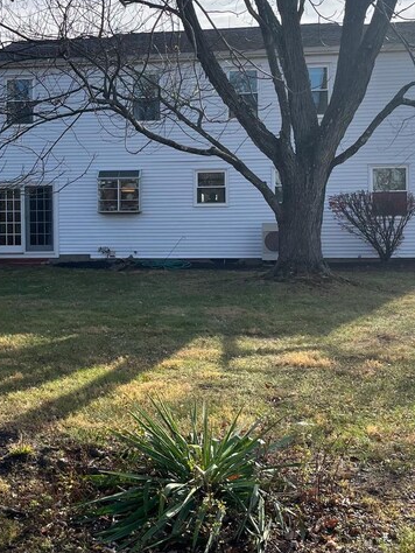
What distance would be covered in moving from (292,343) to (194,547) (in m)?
5.44

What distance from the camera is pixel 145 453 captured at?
3753mm

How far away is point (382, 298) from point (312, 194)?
254 cm

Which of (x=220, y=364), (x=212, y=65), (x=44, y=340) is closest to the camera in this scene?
(x=220, y=364)

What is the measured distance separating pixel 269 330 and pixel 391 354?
1.95 meters

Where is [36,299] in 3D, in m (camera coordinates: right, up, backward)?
(-3.12, -0.42, -13.16)

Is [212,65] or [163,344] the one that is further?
[212,65]

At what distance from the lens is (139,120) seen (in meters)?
19.4

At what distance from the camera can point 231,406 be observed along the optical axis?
5.56 metres

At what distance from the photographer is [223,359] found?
24.7 ft

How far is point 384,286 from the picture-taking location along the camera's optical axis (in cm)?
1492

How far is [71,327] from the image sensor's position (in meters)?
9.71

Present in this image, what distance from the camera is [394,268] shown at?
1873 cm

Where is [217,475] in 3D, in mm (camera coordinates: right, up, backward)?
(43, -937, -3518)

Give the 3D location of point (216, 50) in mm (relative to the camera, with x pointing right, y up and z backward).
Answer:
(177, 4520, -14386)

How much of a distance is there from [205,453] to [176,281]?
12.5 meters

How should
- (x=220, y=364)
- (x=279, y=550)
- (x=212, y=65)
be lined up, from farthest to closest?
(x=212, y=65), (x=220, y=364), (x=279, y=550)

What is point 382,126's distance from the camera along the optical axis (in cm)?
2000

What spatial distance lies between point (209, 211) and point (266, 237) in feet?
6.03

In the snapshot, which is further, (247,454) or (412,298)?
(412,298)

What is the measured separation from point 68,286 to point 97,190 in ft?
19.9

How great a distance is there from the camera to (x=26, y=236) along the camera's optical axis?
21.1m
